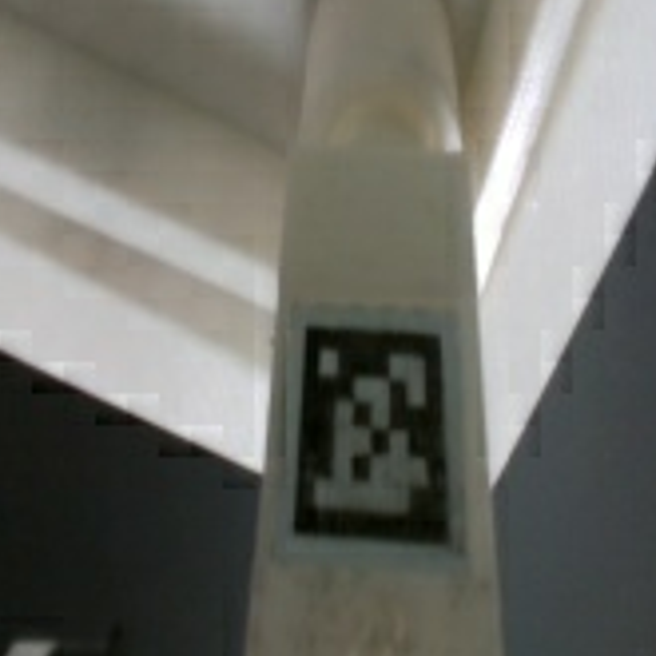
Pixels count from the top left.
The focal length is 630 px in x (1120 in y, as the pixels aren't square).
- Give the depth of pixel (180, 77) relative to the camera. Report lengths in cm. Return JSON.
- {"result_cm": 14.4}
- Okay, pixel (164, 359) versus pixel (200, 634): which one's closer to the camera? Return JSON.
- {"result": "pixel (164, 359)"}
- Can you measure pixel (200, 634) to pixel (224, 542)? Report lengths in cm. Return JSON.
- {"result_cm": 3.3}
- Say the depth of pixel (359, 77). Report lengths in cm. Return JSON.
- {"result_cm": 11.5}
